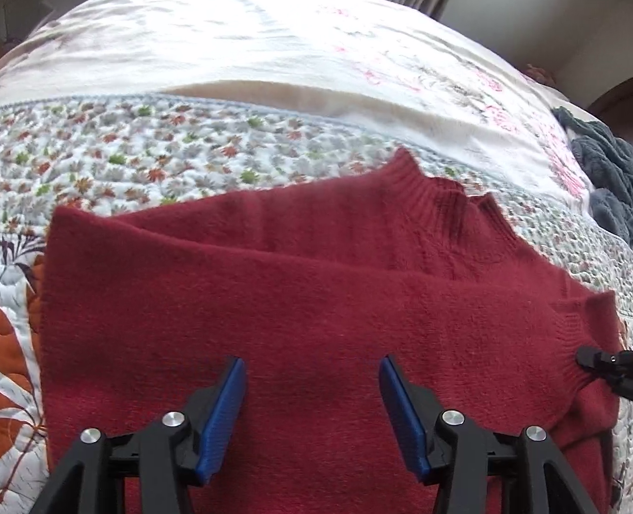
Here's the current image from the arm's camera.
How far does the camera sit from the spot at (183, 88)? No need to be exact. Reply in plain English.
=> Along the camera's viewing axis, the spot at (183, 88) is 222 mm out.
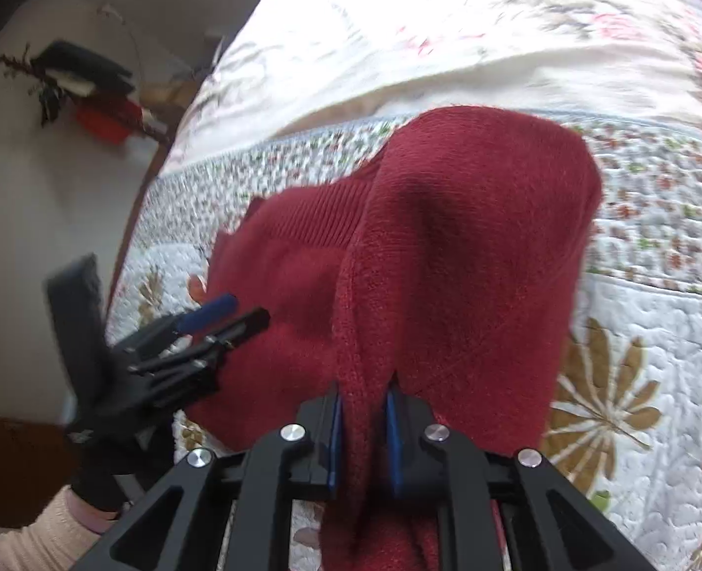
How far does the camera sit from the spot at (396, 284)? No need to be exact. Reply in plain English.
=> Along the camera's viewing axis, the spot at (396, 284) is 108 mm out.
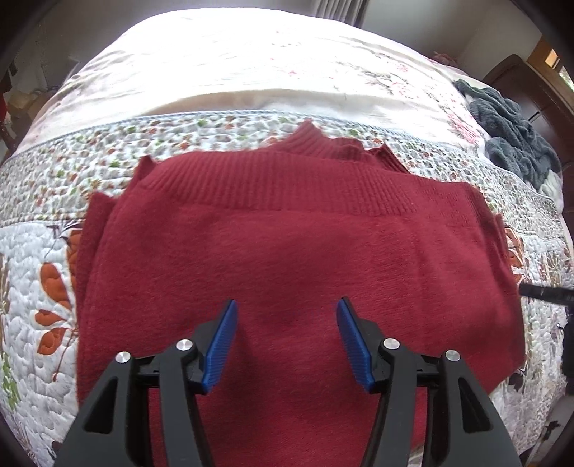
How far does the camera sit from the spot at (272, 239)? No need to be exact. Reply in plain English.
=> Along the camera's viewing axis, the spot at (272, 239) is 155 mm out.
